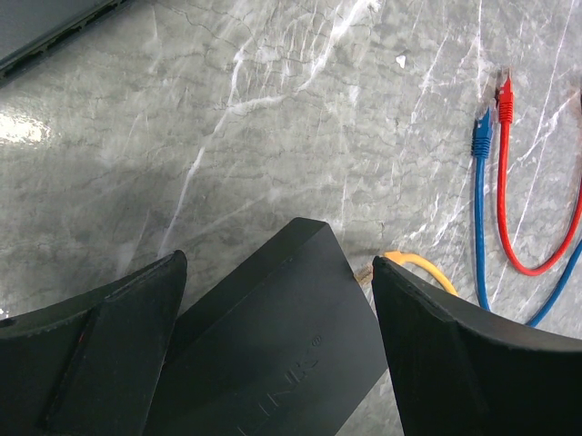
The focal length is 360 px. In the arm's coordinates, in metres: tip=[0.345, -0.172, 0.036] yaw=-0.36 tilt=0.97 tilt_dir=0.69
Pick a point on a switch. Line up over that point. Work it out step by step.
Switch: at (283, 345)
Spot straight below the gripper: (272, 261)
Gap right in the picture ≈ 0.004 m
Gap up in the picture ≈ -0.037 m
Picture right, in the arm's axes = (cos(yaw), sin(yaw)) = (cos(-0.36), sin(-0.36)) = (0.936, -0.352)
Picture up, in the arm's axes = (-sin(yaw), cos(yaw)) = (0.352, 0.936)
Move = gap right × picture right + gap up × picture up = 0.004 × (0.936, -0.352) + (-0.037) × (0.352, 0.936) = (-0.009, -0.036) m
Goal = tip + move = (0.345, -0.172) + (-0.009, -0.036) = (0.336, -0.208) m
Length of the move = √((-0.009)² + (-0.036)²) = 0.037 m
Already lined up (within 0.02 m)? 0.037 ≥ 0.02, so no
